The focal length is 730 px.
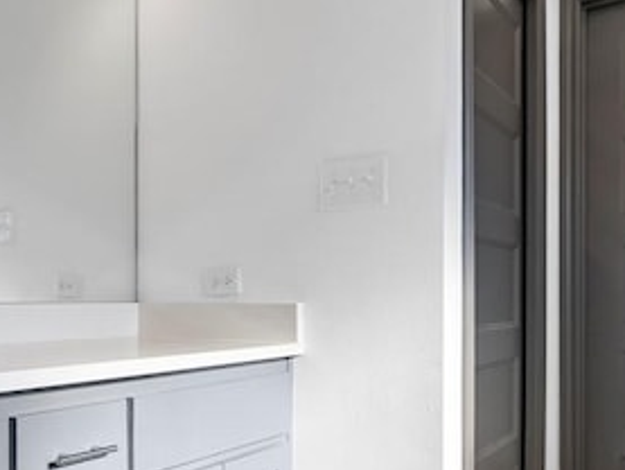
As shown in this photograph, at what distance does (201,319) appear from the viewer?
1.93 metres

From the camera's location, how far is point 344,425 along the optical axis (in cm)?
176

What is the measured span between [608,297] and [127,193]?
160 cm

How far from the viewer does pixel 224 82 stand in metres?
1.99

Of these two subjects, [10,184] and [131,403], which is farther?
[10,184]

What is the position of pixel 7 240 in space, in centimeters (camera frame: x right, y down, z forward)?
(-79, 1, 178)

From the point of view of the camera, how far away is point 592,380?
8.63 ft

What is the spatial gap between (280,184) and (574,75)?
124 cm

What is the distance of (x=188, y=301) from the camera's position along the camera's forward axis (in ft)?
6.52

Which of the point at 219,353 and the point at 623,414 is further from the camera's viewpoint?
the point at 623,414

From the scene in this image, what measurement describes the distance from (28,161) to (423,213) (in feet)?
3.37

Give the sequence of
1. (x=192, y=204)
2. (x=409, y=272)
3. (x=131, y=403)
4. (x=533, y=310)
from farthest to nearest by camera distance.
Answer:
(x=533, y=310)
(x=192, y=204)
(x=409, y=272)
(x=131, y=403)

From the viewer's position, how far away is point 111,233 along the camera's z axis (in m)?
2.05

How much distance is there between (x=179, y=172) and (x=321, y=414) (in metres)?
0.77

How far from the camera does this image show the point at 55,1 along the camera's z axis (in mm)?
2001

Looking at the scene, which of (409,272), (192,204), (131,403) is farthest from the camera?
(192,204)

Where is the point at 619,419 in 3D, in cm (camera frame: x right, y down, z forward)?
(96, 61, 259)

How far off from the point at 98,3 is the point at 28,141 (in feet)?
1.60

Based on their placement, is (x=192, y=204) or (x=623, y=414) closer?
(x=192, y=204)

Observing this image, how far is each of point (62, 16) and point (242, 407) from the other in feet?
4.01

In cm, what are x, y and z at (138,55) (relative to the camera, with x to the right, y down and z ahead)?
(-52, -54, 216)

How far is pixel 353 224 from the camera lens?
69.7 inches

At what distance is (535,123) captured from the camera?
2518 mm
